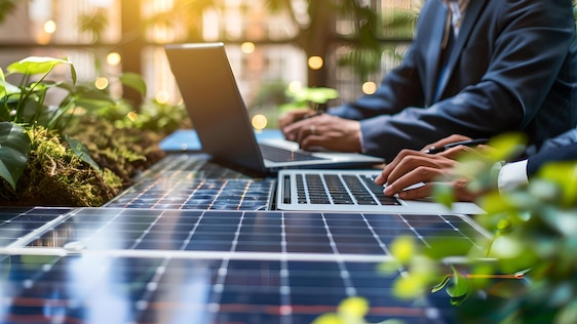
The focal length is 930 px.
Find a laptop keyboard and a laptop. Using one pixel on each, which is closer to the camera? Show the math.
Laptop keyboard: at (341, 190), depth ≈ 127.3 cm
Laptop: at (234, 117), depth ≈ 144.8 cm
Compare the depths: 127.3 < 144.8
Closer: laptop keyboard
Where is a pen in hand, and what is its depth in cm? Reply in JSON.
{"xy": [456, 145], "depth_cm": 138.5}
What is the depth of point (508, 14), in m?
1.604
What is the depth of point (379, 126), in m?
1.614
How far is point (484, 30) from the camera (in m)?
1.670
